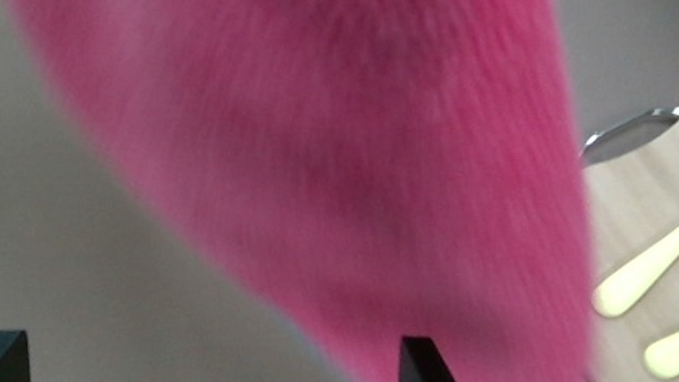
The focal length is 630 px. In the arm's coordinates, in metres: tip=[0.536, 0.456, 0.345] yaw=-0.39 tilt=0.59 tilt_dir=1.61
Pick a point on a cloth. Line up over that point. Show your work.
Cloth: at (275, 20)
Spot straight below the gripper: (367, 376)
Error right in the picture ~ 0.026 m, ignoring height (the point only appears left of the landing spot because of the viewpoint)
Error up in the picture ~ 0.070 m
Picture right, in the arm's axes = (cos(yaw), sin(yaw)) = (cos(-0.39), sin(-0.39)) = (0.925, -0.380)
Picture up, in the arm's axes = (-sin(yaw), cos(yaw)) = (0.380, 0.925)
Move = error right * picture right + error up * picture up = 0.026 * (0.925, -0.380) + 0.070 * (0.380, 0.925) = (0.051, 0.055) m
Target = tip + move = (0.536, 0.456) + (0.051, 0.055) = (0.587, 0.511) m
Length of the move = sqrt(0.051**2 + 0.055**2) = 0.075 m
Lined up already (within 0.02 m)? 0.075 >= 0.02, so no
